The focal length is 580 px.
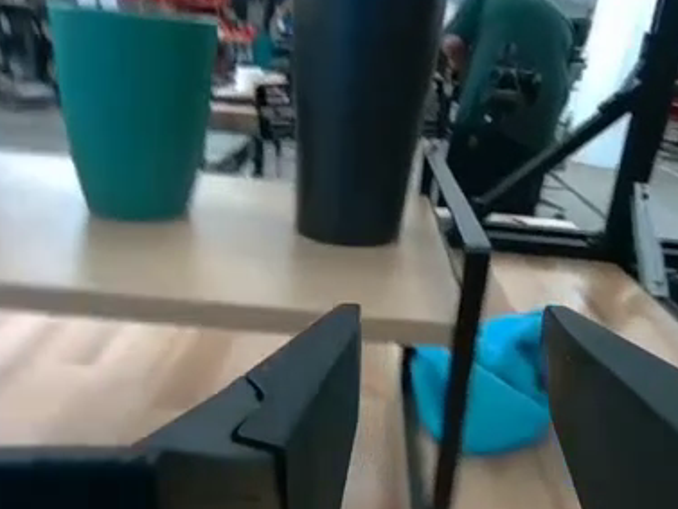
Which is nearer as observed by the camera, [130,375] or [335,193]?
[335,193]

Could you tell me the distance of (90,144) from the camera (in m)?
0.290

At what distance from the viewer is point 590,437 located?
0.081 m

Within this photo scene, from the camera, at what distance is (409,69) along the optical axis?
0.266 meters

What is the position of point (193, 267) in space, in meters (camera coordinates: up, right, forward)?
(-0.005, -0.062, 0.261)

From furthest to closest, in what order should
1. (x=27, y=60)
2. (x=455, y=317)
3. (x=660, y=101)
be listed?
(x=27, y=60)
(x=660, y=101)
(x=455, y=317)

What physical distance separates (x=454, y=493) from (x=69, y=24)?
26.6 cm

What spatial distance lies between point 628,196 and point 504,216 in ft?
0.597

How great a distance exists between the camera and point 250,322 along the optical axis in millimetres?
233

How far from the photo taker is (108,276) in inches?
9.74

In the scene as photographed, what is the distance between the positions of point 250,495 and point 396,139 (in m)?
0.246

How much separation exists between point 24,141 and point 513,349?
4907 millimetres

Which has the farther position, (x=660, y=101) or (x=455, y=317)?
(x=660, y=101)

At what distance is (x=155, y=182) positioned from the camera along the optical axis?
301 mm

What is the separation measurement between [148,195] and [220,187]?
7.9cm

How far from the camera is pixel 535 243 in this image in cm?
75.5

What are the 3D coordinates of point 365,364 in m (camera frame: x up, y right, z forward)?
(-0.087, 0.023, 0.467)

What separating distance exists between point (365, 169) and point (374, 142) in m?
0.014

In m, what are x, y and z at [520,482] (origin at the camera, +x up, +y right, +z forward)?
(-0.140, 0.111, 0.350)

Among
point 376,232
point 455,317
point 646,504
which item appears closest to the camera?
point 646,504

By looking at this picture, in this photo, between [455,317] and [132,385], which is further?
[132,385]

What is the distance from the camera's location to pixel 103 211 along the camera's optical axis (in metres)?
0.307

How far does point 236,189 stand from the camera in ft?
1.240
